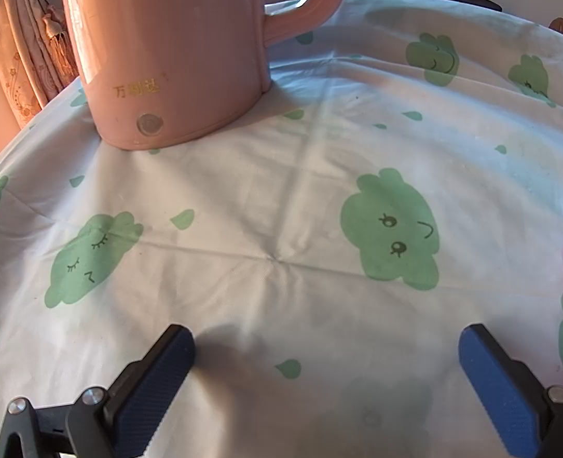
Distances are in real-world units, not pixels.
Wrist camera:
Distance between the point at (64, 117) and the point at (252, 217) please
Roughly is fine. 20 centimeters
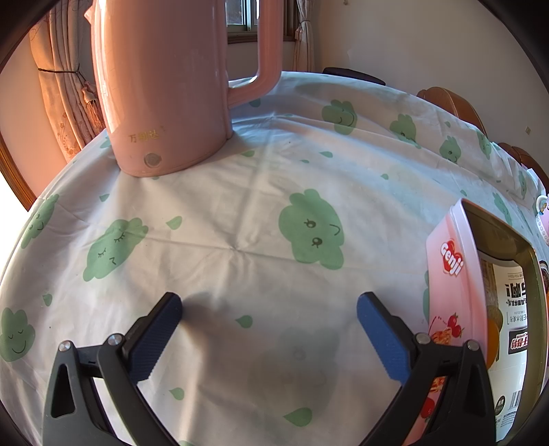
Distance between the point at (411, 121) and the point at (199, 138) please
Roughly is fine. 27 centimeters
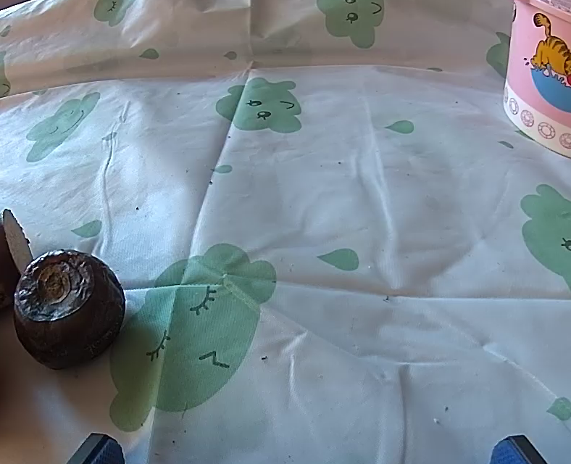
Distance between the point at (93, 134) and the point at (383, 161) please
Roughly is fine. 15 centimeters
